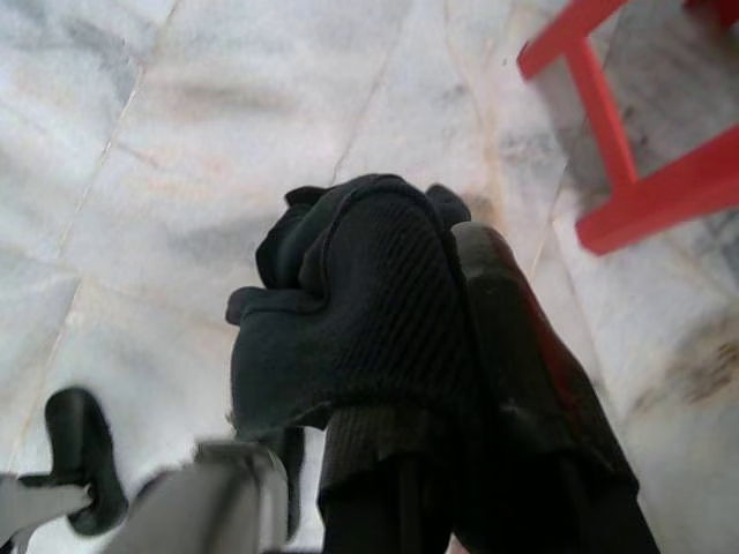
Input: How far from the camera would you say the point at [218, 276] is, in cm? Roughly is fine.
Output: 64cm
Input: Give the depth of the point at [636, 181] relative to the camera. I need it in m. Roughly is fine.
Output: 0.60m
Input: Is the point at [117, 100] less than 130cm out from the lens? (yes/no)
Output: yes
